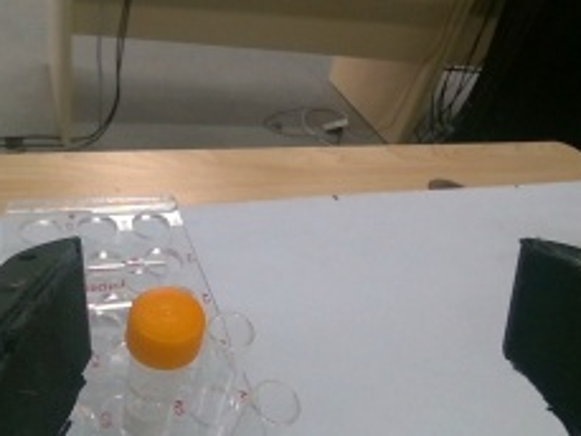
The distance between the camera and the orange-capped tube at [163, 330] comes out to 0.143 m.
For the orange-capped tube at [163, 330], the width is 0.020 m.
